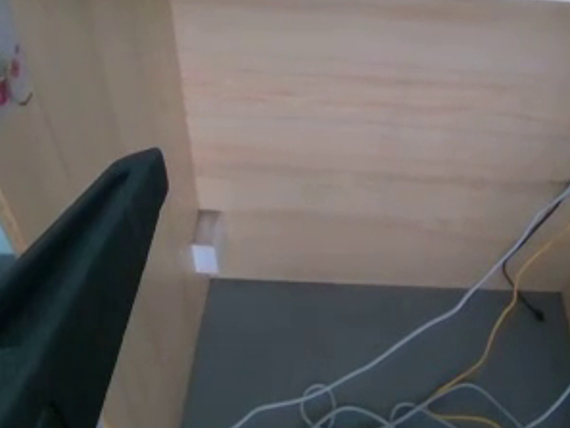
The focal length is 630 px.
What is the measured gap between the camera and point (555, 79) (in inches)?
36.97

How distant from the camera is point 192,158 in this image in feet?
3.702

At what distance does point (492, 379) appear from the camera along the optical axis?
4.022ft

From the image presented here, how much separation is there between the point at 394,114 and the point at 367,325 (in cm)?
48.4

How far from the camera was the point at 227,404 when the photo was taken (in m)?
1.219

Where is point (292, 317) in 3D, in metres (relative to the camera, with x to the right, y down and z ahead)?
(0.020, 0.211, 1.322)

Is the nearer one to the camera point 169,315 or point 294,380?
point 169,315

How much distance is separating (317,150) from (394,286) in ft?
1.367

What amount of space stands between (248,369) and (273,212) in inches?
12.12

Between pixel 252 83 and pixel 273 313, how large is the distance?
20.58 inches

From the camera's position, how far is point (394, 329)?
1.298m

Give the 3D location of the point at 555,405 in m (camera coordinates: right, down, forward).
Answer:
(0.517, 0.368, 1.182)

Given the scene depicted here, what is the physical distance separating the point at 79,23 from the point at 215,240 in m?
0.610

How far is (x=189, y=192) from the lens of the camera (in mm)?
1116

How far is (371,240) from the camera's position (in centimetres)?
125.8

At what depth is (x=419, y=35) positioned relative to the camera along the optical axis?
906 millimetres

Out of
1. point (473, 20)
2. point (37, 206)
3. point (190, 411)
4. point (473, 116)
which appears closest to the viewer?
point (37, 206)

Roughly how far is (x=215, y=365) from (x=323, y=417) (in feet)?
0.751

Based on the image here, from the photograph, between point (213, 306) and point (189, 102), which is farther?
point (213, 306)

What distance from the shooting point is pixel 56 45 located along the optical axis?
0.564 m

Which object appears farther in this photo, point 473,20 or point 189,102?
point 189,102

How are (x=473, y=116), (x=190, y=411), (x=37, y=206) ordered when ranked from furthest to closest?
(x=190, y=411), (x=473, y=116), (x=37, y=206)

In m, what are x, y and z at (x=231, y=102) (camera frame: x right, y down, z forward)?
(-0.082, -0.176, 1.031)
